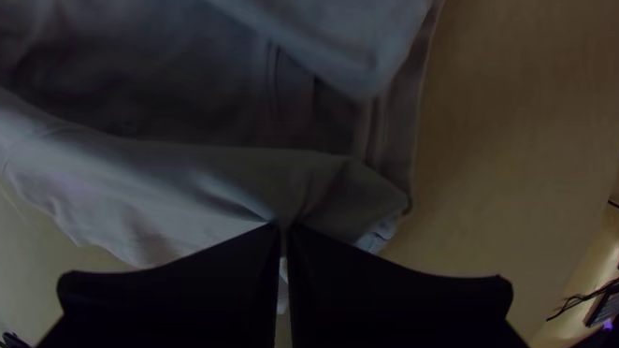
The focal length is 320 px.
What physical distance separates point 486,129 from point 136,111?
208mm

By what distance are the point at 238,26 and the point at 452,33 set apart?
122 mm

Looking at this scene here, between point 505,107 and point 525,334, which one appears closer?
point 505,107

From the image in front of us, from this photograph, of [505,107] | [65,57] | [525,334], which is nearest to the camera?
[65,57]

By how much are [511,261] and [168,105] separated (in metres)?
0.285

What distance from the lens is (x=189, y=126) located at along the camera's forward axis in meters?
0.151

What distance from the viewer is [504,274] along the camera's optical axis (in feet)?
0.779

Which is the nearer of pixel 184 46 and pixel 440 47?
pixel 184 46

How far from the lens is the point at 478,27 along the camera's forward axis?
16.3 centimetres

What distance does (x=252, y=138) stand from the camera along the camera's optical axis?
6.13 inches

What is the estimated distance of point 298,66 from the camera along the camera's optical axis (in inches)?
5.82

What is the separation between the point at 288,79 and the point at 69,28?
12.5 cm

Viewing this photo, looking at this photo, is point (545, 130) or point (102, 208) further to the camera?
point (545, 130)

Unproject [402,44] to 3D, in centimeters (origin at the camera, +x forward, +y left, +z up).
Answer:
(13.8, -4.5, 6.0)

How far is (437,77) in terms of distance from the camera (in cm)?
17.1

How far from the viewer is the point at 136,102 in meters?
0.143

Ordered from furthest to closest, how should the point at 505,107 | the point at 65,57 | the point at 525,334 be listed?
the point at 525,334 → the point at 505,107 → the point at 65,57

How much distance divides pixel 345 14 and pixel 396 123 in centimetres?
6.3

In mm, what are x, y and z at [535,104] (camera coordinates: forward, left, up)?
(186, -164, 45)

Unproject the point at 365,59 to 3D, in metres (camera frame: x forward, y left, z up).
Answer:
(0.141, -0.026, 0.053)

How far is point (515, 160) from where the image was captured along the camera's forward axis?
198 millimetres

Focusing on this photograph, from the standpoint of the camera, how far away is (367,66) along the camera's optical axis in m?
0.143

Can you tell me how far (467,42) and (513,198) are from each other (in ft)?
0.404
